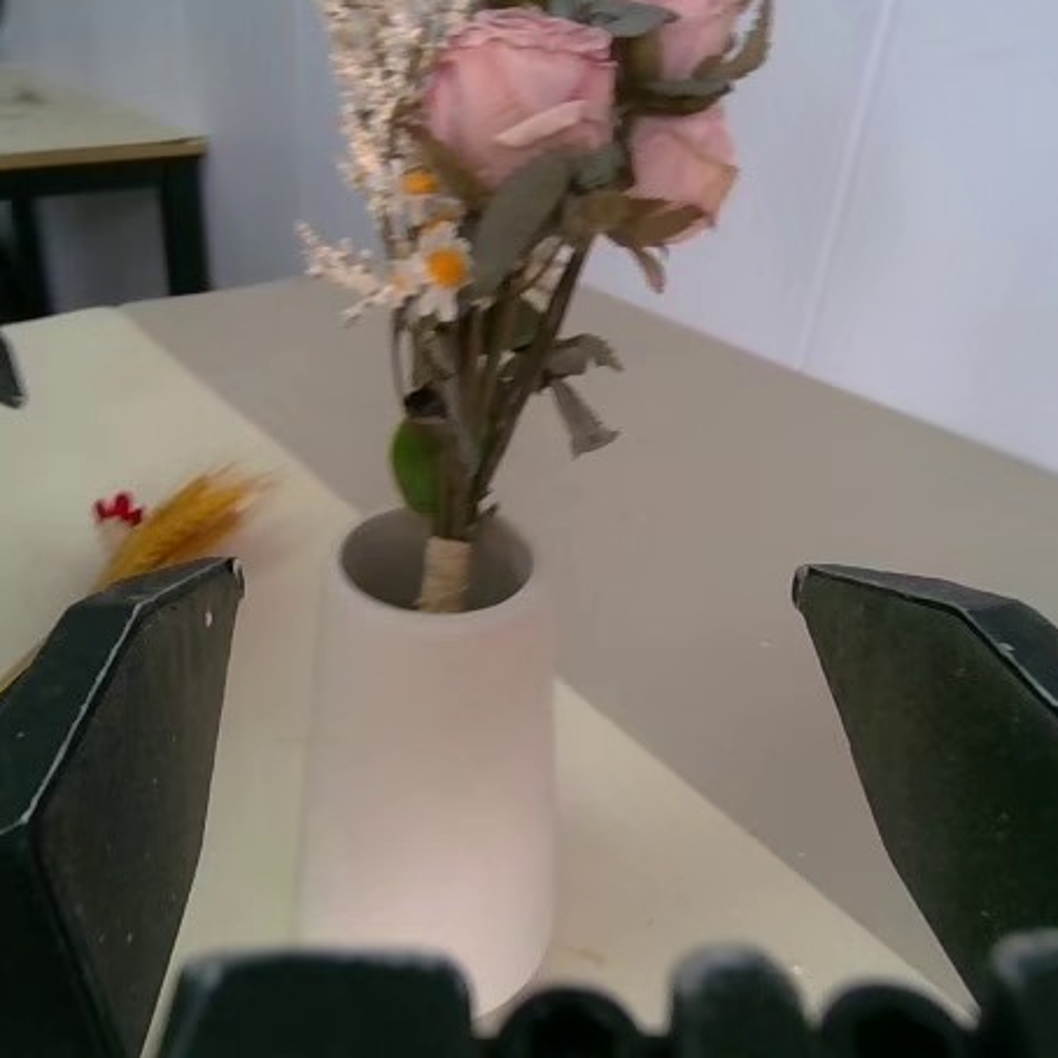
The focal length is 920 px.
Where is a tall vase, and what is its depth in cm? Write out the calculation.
Position in the image: (429, 807)
Opposite edges: (310, 755), (552, 767)
Apparent size = √((552 - 310)² + (767 - 755)²) = 242 px
Physical size ≈ 6.3 cm
Depth = focal length · physical size / apparent size = 920 · 6.3 / 242 = 24.0 cm
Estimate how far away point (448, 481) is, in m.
0.223
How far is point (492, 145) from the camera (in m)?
0.175
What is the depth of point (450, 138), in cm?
18.1
